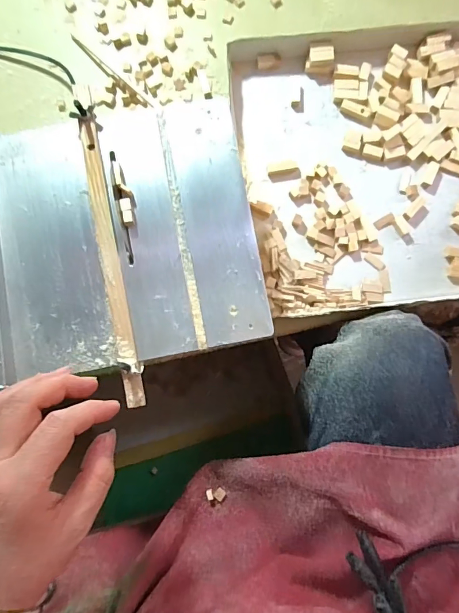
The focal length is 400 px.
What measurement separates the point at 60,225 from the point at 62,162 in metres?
0.059

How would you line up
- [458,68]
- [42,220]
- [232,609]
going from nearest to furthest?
[232,609]
[42,220]
[458,68]

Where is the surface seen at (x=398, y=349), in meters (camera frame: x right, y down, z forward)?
(0.147, 0.038, 0.343)

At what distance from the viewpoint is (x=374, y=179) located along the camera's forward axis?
461 mm

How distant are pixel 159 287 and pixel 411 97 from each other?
0.361 m

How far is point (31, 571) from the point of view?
0.771ft

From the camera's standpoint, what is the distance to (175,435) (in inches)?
27.42

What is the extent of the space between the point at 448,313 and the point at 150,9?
780 mm

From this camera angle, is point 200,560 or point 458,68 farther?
point 458,68

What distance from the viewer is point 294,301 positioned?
431 millimetres

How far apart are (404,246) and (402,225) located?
2.3 centimetres

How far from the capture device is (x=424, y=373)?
1.085 ft

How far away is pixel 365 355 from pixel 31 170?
1.131 ft

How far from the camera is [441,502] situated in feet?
1.060

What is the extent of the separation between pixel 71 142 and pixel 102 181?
50 millimetres

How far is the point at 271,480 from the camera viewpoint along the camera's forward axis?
382 mm

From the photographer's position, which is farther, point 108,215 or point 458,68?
point 458,68

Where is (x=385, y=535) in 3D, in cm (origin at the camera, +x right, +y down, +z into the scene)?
(13.0, 19.0, 32.1)

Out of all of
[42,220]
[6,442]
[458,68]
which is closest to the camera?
[6,442]

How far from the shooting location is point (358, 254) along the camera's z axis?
450 millimetres

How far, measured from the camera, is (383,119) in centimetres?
45.6

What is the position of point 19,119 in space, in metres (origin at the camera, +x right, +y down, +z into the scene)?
(-0.240, -0.212, 0.484)

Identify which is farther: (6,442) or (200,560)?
(200,560)
